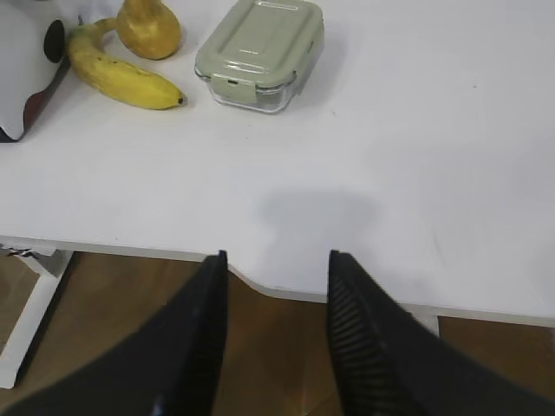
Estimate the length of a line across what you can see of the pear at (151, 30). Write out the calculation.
Real size ~ 7.2 cm
Edges: (116, 30), (181, 30)
Size in the image = 181 - 116 = 65 px
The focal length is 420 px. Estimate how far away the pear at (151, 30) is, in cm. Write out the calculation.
Depth = focal length * real size / size in the image = 420 * 7.2 / 65 = 46.5 cm
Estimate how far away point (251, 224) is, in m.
0.374
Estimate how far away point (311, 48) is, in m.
0.438
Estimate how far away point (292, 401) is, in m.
1.052
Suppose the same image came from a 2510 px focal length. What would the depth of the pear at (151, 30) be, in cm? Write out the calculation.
Depth = focal length * real size / size in the image = 2510 * 7.2 / 65 = 278.0 cm
